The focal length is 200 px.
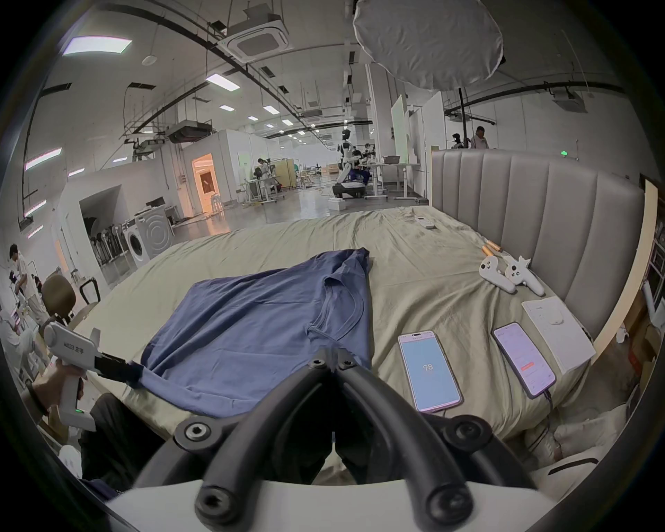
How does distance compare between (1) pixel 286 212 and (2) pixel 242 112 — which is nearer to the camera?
(1) pixel 286 212

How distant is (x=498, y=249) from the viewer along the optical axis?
1.713 ft

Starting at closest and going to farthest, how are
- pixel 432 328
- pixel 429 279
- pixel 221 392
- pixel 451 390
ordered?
pixel 451 390 → pixel 221 392 → pixel 432 328 → pixel 429 279

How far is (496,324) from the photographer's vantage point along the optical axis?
0.974 feet

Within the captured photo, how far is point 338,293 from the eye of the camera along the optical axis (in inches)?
17.75

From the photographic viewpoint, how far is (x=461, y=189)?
2.385 feet

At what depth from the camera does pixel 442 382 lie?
234 millimetres

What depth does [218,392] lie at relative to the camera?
0.837 feet

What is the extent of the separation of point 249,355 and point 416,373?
29.7 cm

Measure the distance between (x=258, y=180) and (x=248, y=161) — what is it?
6.796 feet

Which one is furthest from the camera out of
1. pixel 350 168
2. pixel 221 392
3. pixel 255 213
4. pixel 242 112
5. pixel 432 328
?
pixel 242 112

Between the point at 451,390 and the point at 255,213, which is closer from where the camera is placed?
the point at 451,390

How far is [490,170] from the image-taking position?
51.1 centimetres

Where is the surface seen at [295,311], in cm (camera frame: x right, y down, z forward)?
(-8.6, 10.4, 43.8)

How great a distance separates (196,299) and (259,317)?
266mm

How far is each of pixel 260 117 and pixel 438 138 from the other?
7066 millimetres

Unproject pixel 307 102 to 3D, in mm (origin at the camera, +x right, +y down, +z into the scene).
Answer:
(-1030, -6562, 6033)

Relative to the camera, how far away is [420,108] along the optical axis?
248.0 cm

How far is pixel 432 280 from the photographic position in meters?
0.464

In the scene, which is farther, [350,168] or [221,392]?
[350,168]

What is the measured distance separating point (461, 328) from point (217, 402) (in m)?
0.458

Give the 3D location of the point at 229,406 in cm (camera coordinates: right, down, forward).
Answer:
(-16.4, 22.3, 23.2)

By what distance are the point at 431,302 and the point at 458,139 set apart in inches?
214.99
